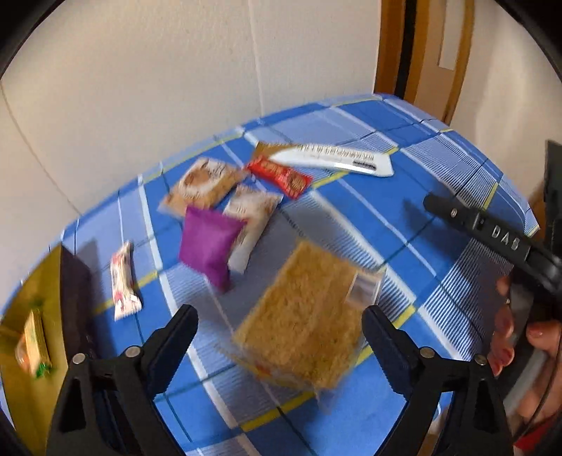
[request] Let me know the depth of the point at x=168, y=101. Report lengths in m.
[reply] 0.249 m
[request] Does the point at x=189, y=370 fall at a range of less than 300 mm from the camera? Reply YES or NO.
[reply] YES
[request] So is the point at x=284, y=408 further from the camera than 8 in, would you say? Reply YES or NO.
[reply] NO
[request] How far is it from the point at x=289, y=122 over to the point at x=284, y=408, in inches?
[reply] 14.5 in
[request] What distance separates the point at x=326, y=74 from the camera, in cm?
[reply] 36.0 cm
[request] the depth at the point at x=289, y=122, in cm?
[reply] 31.1 cm
